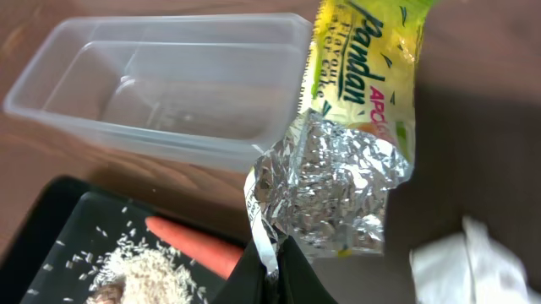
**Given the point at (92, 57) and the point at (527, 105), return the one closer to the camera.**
point at (527, 105)

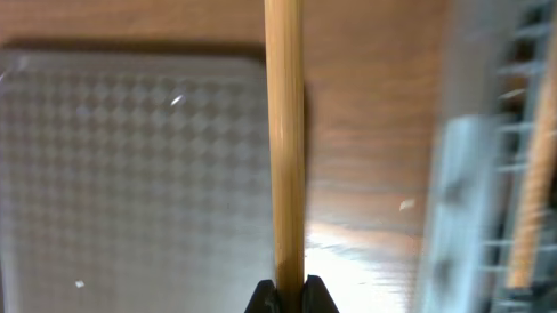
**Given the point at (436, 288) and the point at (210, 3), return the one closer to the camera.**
point at (436, 288)

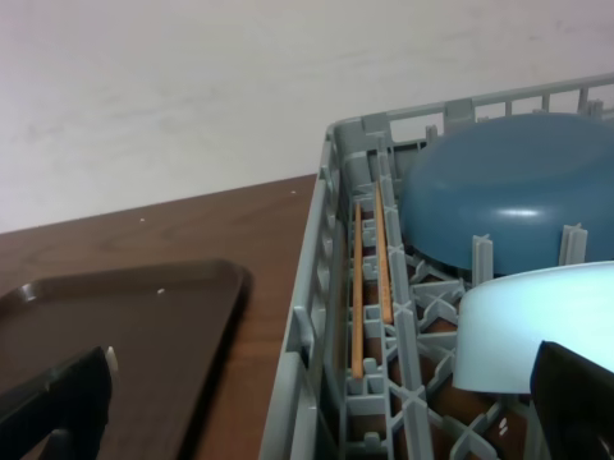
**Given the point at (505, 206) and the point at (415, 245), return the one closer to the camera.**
point at (505, 206)

